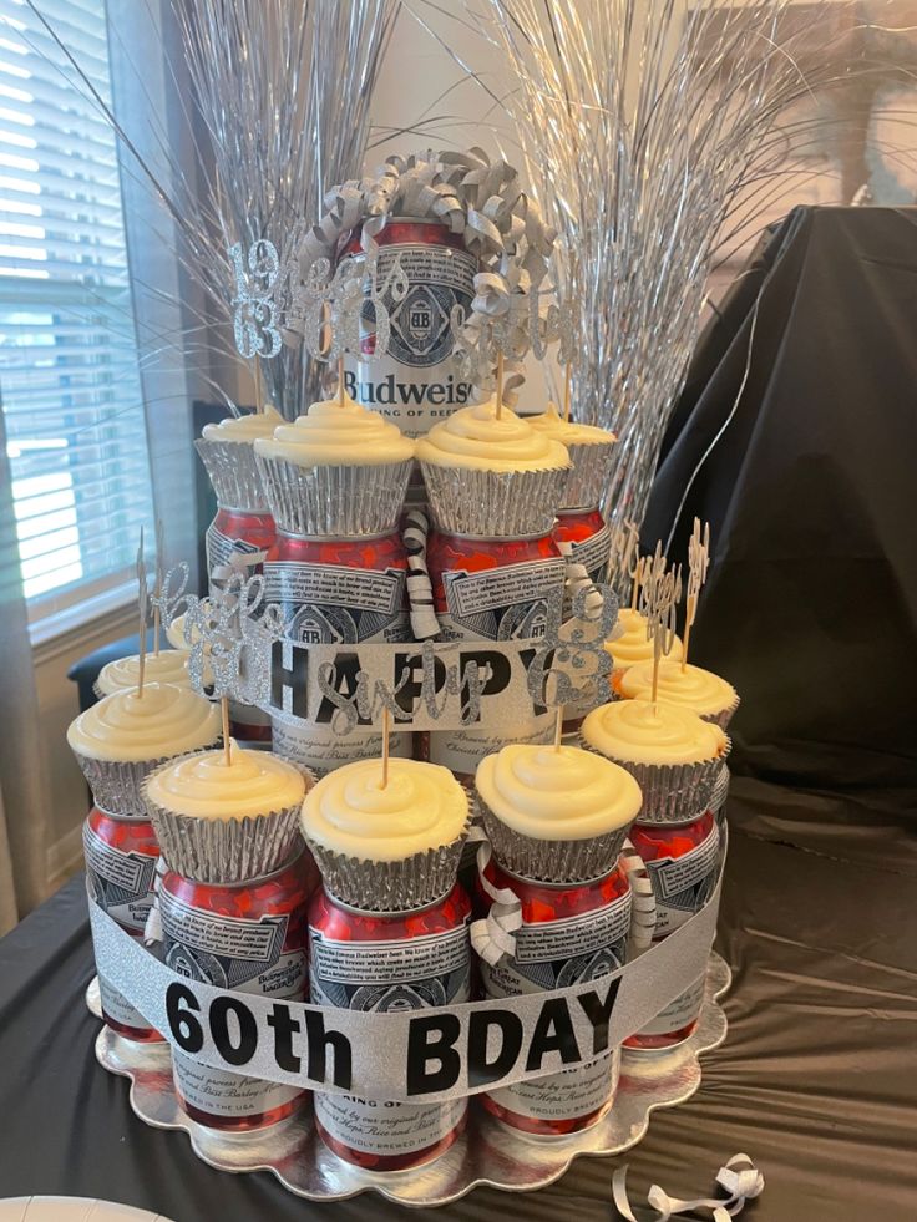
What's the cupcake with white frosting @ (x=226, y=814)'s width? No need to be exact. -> 0.06 m.
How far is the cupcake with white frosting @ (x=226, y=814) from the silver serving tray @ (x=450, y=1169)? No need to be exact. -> 0.19 m.
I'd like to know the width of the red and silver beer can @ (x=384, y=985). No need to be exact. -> 0.06 m.
